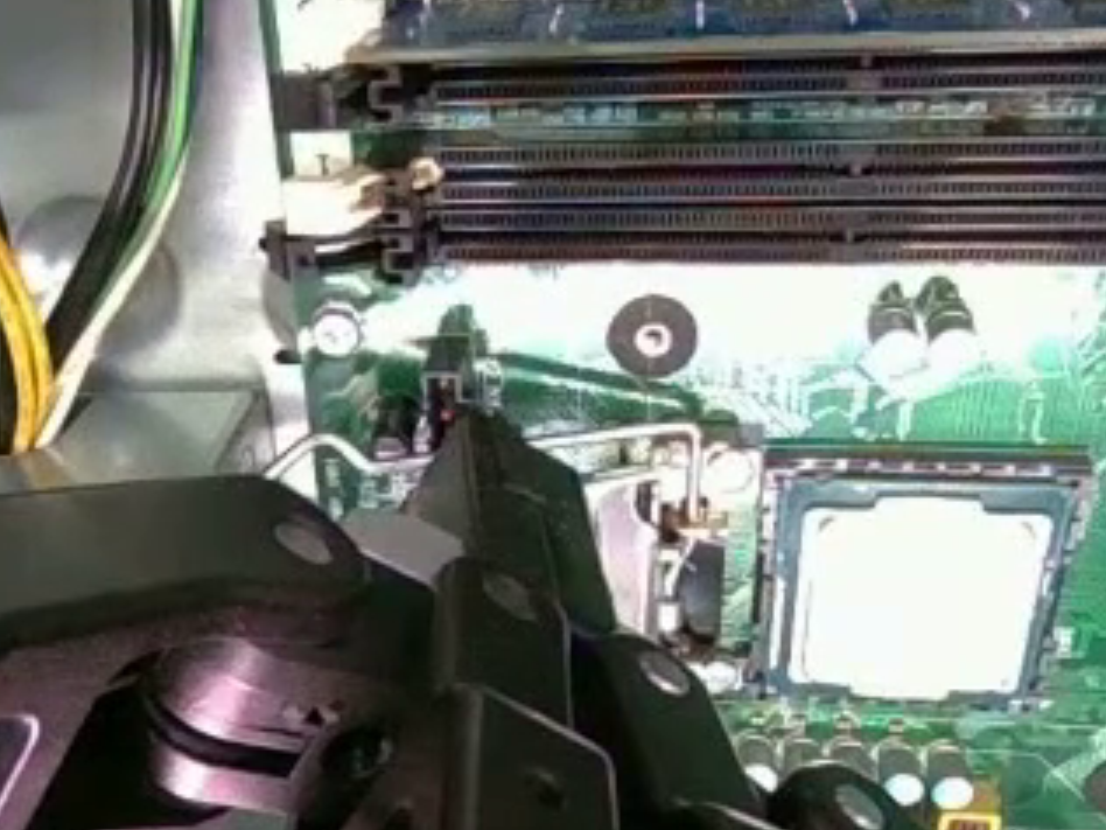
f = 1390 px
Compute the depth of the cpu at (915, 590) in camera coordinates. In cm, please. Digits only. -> 19.6
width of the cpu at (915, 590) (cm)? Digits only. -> 3.9
